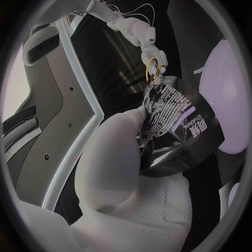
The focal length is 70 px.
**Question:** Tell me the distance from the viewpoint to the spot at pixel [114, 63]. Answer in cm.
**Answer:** 100.6 centimetres

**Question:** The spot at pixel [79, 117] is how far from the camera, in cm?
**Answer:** 119.0 centimetres

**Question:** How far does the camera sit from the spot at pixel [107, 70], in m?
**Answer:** 1.100 metres

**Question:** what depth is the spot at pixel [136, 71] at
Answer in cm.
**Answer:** 100.5 centimetres

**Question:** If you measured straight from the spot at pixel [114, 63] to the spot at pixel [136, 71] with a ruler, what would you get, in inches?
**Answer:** 15.0 inches

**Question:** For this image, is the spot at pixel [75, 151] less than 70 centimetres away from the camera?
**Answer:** nope

